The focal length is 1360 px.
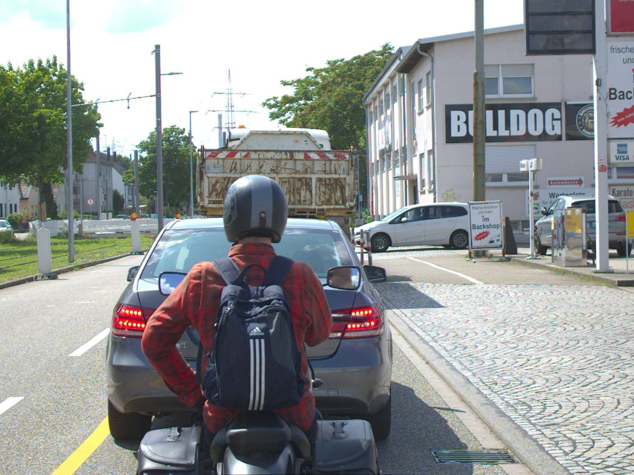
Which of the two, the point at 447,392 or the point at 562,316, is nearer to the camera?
the point at 447,392

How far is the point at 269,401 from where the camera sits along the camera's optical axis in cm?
457

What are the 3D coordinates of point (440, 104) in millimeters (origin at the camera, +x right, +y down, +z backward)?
(4683, -5031, -51726)

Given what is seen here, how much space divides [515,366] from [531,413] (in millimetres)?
2939

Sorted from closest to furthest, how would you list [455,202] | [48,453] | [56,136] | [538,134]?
[48,453] < [455,202] < [538,134] < [56,136]

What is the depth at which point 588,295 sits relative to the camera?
21684 millimetres

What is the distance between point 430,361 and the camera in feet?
45.6

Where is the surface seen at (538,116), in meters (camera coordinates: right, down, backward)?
(8.08, -4.37, -49.61)

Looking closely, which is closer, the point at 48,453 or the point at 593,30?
the point at 48,453

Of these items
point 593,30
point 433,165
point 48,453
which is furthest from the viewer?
point 433,165

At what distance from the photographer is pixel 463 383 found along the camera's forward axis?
39.1ft

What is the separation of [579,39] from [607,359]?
13487 mm

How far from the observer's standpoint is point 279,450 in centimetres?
459

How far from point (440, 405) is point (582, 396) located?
112 cm

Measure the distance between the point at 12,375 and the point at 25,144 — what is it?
2457 inches

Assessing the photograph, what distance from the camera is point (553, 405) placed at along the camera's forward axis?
1025 centimetres

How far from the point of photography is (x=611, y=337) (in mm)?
14932

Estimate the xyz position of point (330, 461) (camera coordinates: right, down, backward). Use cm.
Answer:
(5, 76, -462)

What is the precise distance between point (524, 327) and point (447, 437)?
7493mm

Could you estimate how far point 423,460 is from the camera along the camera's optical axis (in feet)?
27.7

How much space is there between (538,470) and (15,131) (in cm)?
6738

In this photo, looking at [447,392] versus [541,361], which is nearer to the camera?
[447,392]

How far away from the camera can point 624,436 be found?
8.97m
